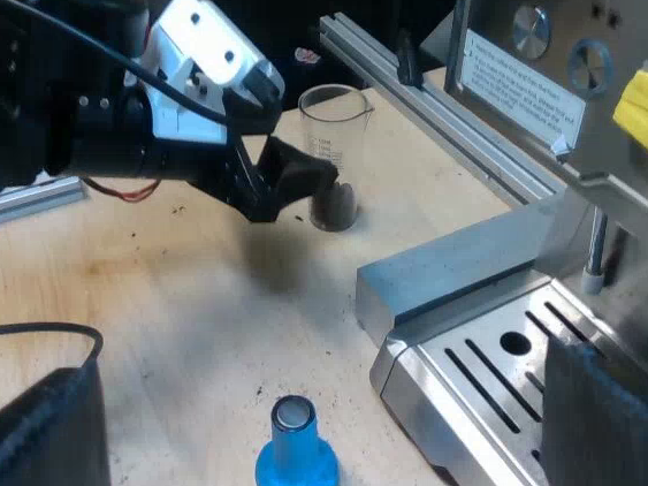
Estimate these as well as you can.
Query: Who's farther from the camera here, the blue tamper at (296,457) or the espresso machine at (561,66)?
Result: The blue tamper
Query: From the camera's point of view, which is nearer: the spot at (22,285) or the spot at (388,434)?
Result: The spot at (388,434)
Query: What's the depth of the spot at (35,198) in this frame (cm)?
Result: 61.3 cm
